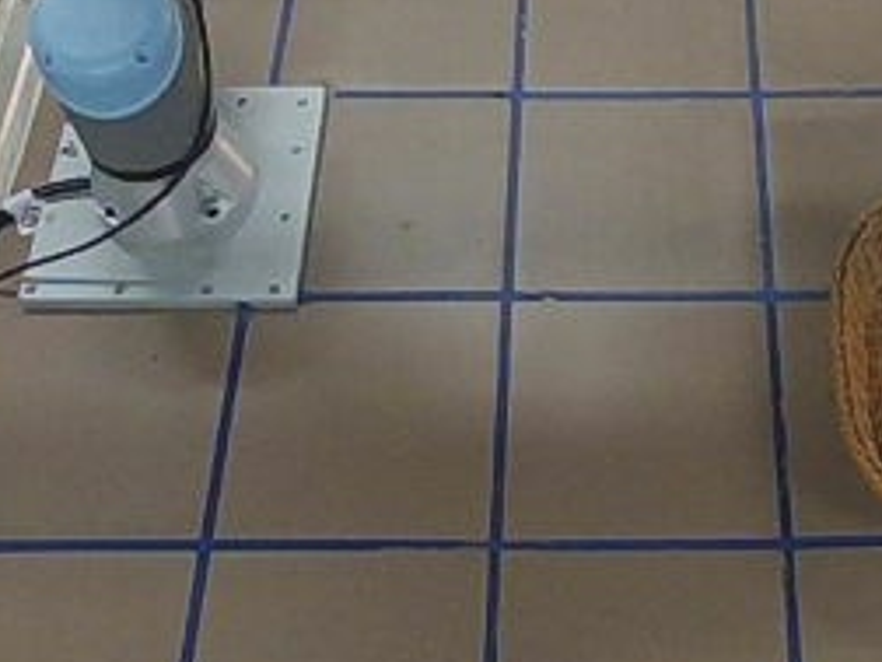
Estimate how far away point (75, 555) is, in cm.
106.0
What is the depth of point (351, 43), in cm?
133.9
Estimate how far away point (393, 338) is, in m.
1.166
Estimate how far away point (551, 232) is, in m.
1.220
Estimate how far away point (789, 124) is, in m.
1.283
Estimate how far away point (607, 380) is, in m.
1.141
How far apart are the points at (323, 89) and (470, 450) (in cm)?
43.6
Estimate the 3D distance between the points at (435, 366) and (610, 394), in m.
0.158
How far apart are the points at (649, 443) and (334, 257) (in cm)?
35.3
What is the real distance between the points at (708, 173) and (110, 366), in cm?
58.0
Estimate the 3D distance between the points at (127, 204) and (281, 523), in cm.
32.4
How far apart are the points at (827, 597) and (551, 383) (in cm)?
30.3
